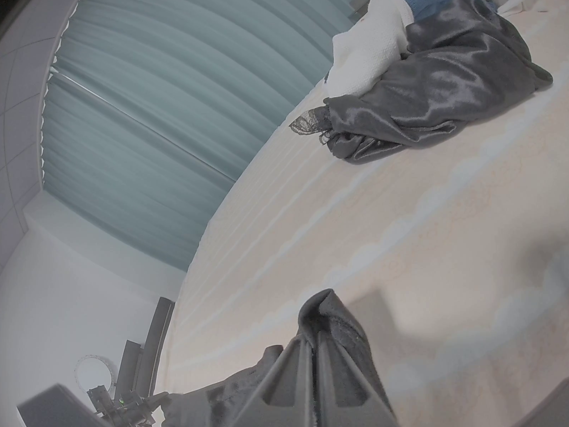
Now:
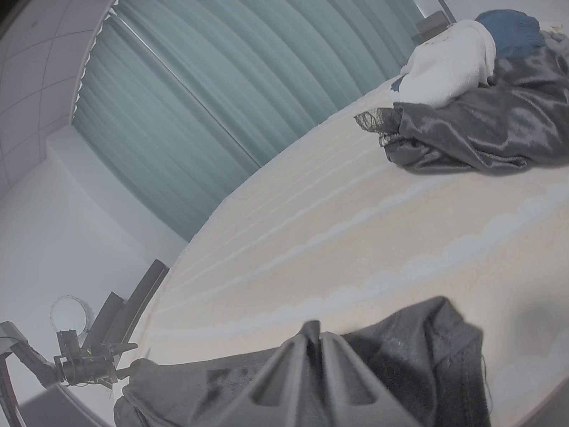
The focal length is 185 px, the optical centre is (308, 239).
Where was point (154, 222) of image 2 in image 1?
[150, 262]
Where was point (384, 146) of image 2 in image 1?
[326, 143]
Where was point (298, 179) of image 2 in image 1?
[265, 190]
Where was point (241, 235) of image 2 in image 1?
[227, 256]
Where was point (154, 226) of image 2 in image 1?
[151, 266]
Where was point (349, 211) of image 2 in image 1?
[306, 214]
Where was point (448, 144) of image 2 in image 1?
[374, 129]
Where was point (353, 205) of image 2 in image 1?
[308, 208]
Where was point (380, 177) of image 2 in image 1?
[328, 175]
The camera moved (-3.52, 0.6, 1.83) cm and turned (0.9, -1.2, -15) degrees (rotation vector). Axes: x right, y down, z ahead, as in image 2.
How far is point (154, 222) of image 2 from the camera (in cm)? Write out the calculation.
Same point in image 1: (150, 262)
Lens distortion: too large to triangulate
Estimated depth ~ 196.0 cm
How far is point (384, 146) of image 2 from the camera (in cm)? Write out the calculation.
Same point in image 1: (326, 143)
Lens distortion: too large to triangulate
Estimated depth ~ 20.3 cm
